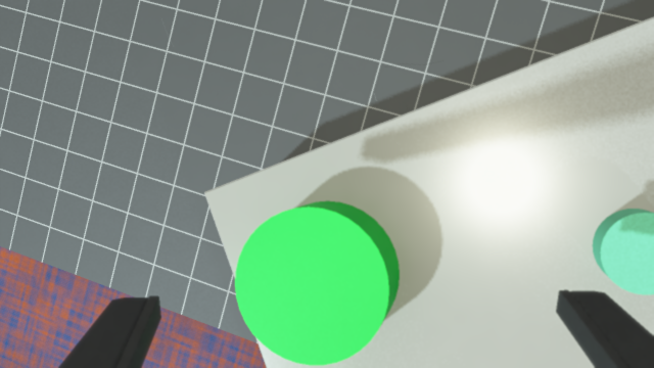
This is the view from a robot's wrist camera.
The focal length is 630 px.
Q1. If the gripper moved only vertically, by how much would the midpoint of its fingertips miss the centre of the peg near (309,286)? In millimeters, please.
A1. ~19 millimeters

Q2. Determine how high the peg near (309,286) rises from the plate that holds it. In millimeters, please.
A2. ~20 millimeters

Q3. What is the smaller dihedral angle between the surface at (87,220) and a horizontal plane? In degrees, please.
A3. ~0 deg

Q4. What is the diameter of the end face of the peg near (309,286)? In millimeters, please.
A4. ~40 millimeters

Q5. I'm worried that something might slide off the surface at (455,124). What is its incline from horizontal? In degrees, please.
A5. ~0 deg

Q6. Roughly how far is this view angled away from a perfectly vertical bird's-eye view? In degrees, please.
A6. ~14 deg

